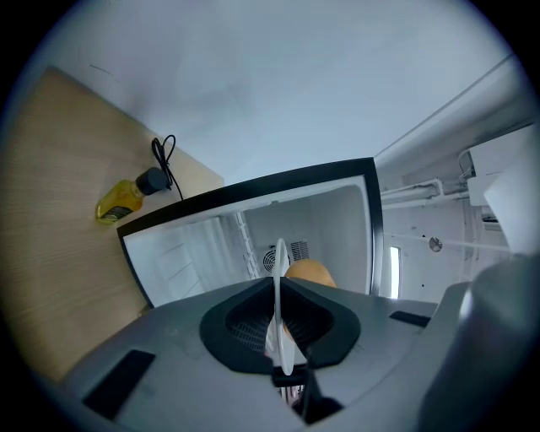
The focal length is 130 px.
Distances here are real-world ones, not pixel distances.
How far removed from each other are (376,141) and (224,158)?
989 millimetres

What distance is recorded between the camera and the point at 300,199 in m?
0.339

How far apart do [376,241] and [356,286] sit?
0.090m

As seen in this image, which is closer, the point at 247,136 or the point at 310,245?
the point at 310,245

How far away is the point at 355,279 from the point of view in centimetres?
17.5

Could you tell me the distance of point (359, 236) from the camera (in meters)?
0.154

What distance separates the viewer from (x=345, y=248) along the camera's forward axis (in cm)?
19.9

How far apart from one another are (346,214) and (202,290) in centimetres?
42.4

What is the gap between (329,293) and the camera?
0.238 ft

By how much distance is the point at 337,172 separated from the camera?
0.135 metres

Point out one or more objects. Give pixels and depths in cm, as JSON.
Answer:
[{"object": "orange", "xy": [311, 272], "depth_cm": 12.0}, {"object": "plate", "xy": [278, 313], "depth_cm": 9.4}]

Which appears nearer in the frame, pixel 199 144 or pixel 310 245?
pixel 310 245

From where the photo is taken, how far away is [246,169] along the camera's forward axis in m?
0.794

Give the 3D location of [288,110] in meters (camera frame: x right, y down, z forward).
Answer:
(0.062, -0.375, 0.378)

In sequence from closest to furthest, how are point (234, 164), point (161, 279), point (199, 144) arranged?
point (161, 279) → point (199, 144) → point (234, 164)

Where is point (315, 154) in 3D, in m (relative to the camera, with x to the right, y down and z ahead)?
(0.299, -0.412, 0.787)

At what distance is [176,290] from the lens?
24.0 cm

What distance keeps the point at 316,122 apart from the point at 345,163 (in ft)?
1.593
